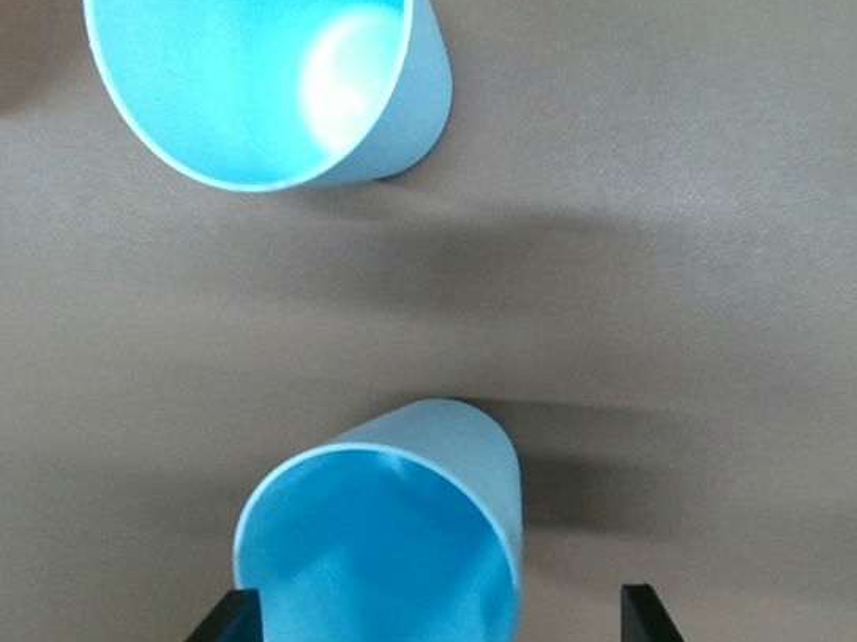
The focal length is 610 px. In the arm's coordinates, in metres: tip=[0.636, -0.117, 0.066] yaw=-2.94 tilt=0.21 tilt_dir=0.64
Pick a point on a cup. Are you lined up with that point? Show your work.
Cup: pixel (379, 538)
Spot straight below the gripper: (489, 489)
Offset right in the image ≈ -0.035 m
Offset up in the image ≈ -0.009 m
Image right, in the arm's axes = (cos(yaw), sin(yaw)) = (cos(-2.94), sin(-2.94)) = (-0.980, -0.200)
Image up, in the arm's axes = (-sin(yaw), cos(yaw)) = (0.200, -0.980)
Move = offset right · image right + offset up · image up = -0.035 · (-0.980, -0.200) + (-0.009) · (0.200, -0.980) = (0.033, 0.016) m
Target = tip + move = (0.636, -0.117) + (0.033, 0.016) = (0.669, -0.101) m
Length of the move = √(0.033² + 0.016²) = 0.037 m
Lined up (within 0.02 m)? 0.037 ≥ 0.02, so no
